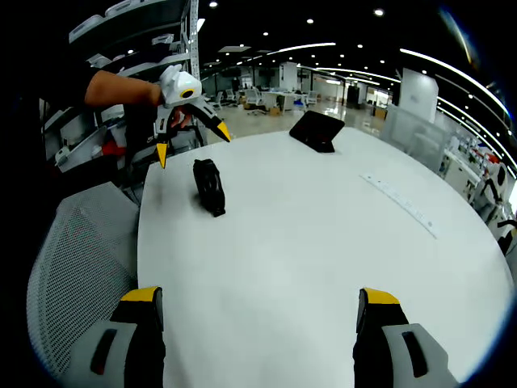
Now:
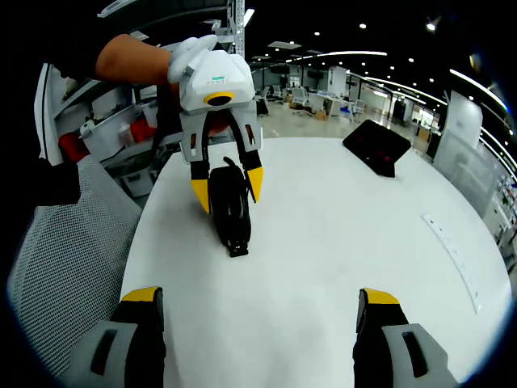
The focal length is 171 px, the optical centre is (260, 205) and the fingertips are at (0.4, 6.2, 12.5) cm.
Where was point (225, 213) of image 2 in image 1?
[208, 187]
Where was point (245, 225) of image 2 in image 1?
[221, 198]
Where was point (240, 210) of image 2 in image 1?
[218, 183]
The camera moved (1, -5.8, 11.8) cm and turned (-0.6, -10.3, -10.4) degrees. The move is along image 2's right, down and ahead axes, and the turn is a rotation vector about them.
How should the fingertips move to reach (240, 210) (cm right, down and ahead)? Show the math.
In image 1: (218, 183)
Lens distortion: small
Corrected for the turn = (218, 183) rotated by (0.6, 10.3, 10.4) degrees = (254, 177)
Parallax in y = 177 - 210 = -33 px
Pixels from centre = 177 - 205 = -28 px
Depth = (focal length * move down - pixels from centre * move ahead) / parallax = (171 * (-5.8) - (-28) * 11.8) / (-33) = (-991.8 - (-330.4)) / (-33) = -661.4 / (-33) = 20.0 cm
Right of the camera = (x - centre x) * depth / focal length = (240 - 260) * 20.0 / 171 = -2.3 cm
Down from the camera = (y - centre y) * depth / focal length = (210 - 205) * 20.0 / 171 = 0.6 cm
From the fingertips = (right, down, depth) - fingertips = (-2.3, 0.6, 20.0) - (0.4, 6.2, 12.5) = (-2.7, -5.6, 7.5) cm
Is that point where the fingertips would close? no
